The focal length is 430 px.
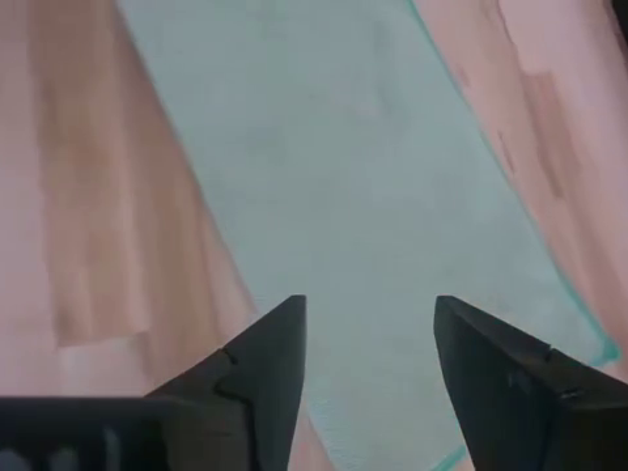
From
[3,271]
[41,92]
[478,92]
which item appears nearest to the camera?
[3,271]

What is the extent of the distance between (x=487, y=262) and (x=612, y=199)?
4.17 inches

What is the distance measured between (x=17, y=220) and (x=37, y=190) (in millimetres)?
18

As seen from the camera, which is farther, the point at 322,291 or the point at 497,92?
the point at 497,92

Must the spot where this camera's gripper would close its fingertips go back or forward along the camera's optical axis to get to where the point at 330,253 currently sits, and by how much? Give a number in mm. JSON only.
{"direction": "forward", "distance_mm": 134}

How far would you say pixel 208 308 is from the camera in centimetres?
22.7

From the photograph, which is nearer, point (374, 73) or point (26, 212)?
point (26, 212)

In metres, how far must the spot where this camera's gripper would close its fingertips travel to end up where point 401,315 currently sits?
0.138

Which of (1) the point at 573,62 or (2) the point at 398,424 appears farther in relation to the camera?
(1) the point at 573,62

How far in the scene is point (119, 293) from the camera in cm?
22.4

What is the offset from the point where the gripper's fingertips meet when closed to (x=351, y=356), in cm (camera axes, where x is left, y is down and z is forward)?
(-0.5, 4.7, 12.2)

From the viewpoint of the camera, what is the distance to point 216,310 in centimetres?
22.8

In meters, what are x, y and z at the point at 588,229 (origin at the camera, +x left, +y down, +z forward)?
(-0.179, -0.004, 0.267)

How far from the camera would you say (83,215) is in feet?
0.755

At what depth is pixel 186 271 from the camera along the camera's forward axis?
23.0 centimetres

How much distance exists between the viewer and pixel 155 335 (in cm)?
22.1

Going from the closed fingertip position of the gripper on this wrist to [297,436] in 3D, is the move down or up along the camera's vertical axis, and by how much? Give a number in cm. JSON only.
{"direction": "down", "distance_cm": 8.4}

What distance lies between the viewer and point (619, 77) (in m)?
0.298

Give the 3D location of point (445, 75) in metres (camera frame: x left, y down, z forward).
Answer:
(-0.088, -0.107, 0.279)

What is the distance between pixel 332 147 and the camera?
0.257 metres

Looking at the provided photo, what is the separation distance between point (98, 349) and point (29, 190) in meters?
0.093

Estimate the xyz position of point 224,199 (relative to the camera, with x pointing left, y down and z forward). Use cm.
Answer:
(5.0, -2.0, 24.2)

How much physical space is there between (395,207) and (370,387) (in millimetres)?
104

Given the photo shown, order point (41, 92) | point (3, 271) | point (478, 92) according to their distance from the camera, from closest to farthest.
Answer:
1. point (3, 271)
2. point (41, 92)
3. point (478, 92)

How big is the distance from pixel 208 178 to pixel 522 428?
210mm

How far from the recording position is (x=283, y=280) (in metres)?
0.235

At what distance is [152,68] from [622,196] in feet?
1.026
